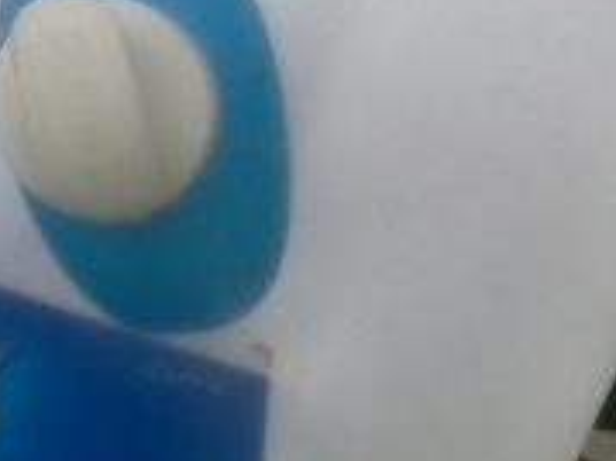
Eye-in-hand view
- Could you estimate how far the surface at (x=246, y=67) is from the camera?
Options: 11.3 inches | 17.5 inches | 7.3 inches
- 11.3 inches
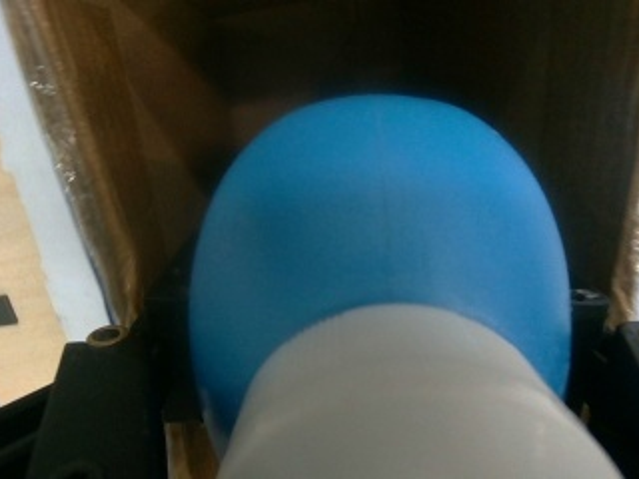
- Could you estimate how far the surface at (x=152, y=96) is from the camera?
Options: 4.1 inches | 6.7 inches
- 4.1 inches
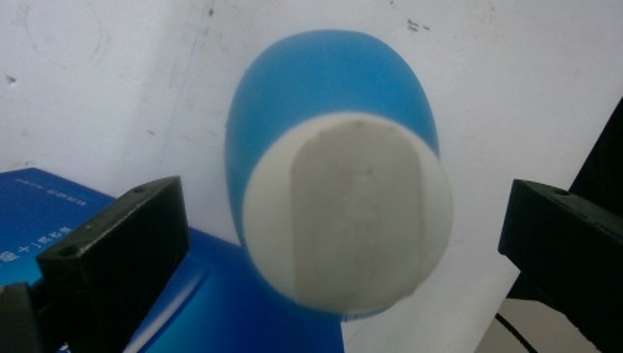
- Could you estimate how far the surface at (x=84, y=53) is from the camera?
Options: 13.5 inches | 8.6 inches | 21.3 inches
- 8.6 inches
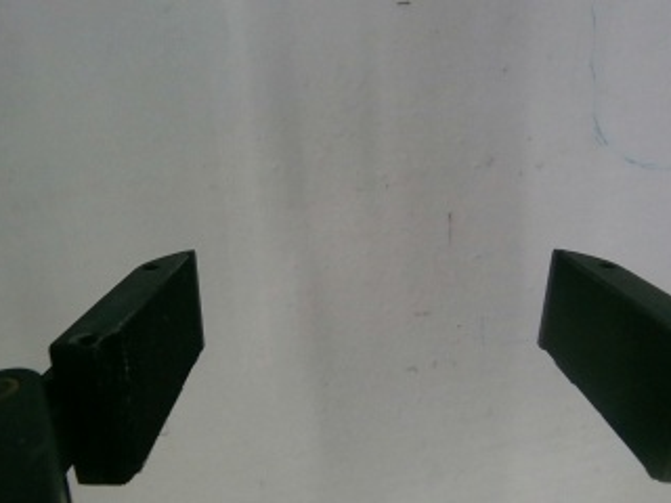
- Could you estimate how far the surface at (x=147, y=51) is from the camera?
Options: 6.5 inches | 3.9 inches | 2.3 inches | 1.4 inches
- 6.5 inches
